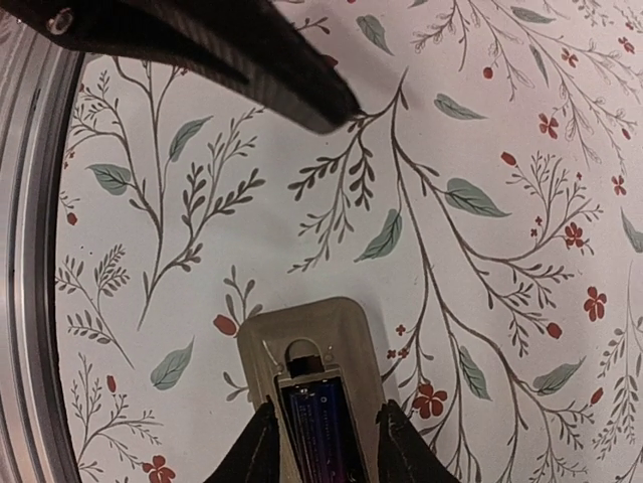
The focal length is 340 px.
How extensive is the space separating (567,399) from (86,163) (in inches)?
10.78

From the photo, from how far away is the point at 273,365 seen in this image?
4.40 inches

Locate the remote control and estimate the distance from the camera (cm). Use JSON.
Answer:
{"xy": [311, 346], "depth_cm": 11.4}

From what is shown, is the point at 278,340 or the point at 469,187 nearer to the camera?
the point at 278,340

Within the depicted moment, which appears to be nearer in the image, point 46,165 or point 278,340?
point 278,340

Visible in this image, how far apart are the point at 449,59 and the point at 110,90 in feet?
0.622

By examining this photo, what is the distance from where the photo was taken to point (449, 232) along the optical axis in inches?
5.46

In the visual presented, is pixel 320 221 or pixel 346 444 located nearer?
pixel 346 444

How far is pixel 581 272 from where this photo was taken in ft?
0.435

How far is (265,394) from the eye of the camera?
0.367 feet

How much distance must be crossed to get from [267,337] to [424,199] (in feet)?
0.278

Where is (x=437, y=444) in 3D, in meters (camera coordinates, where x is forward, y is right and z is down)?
(0.124, 0.049, 0.088)

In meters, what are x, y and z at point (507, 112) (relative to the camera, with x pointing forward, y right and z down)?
(0.147, 0.093, -0.063)

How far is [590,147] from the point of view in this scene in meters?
0.142

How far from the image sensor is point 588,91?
0.148 metres

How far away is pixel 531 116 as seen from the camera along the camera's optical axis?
14.6 centimetres

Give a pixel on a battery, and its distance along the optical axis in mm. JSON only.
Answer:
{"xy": [319, 428], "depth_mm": 108}

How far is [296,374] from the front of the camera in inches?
4.42
